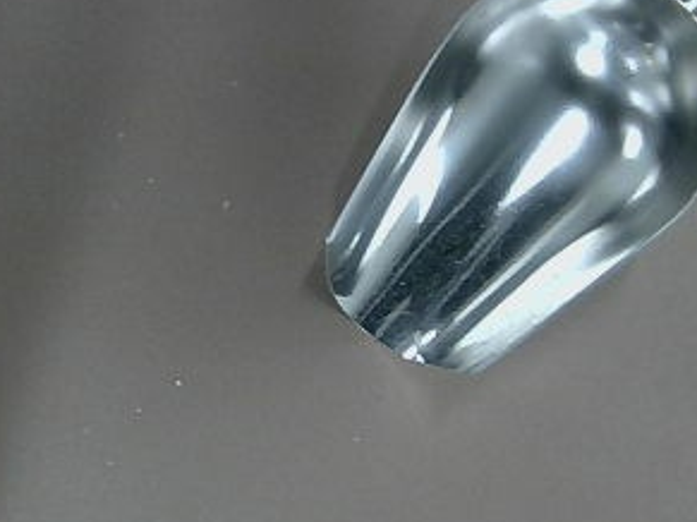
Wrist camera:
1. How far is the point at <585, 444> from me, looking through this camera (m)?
0.405 m.
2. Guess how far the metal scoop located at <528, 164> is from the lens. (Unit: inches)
14.8 in.
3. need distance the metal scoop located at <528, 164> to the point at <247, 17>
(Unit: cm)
10.9 cm.
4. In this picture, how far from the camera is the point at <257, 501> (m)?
0.386 m.
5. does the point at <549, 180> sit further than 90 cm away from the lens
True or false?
False.
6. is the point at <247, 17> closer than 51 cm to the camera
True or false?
True.
